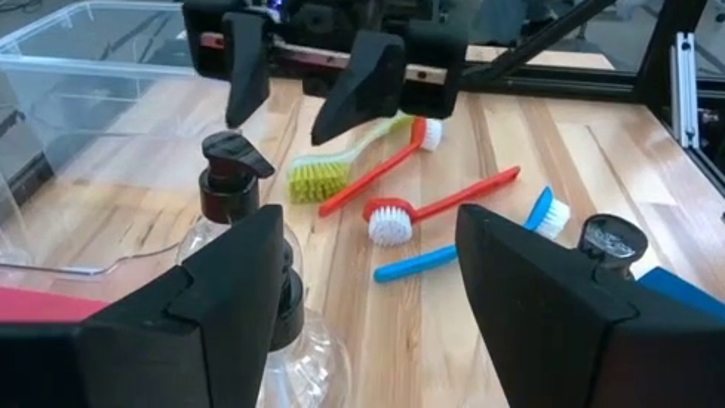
Prompt: As a shutter curtain closes across the frame starting from the right, which is hidden last, the blue sponge located at [670, 281] or the yellow-green brush located at [318, 175]?
Response: The yellow-green brush.

Prompt: From the viewpoint of someone facing the lens, which side is the yellow-green brush located at [318, 175] on when compared to the blue sponge located at [670, 281], right or left?
Response: Right.

Prompt: Counting pixel rows from the top of the image, which of the blue sponge located at [670, 281] or the yellow-green brush located at [318, 175] has the lower row index?
Response: The yellow-green brush.

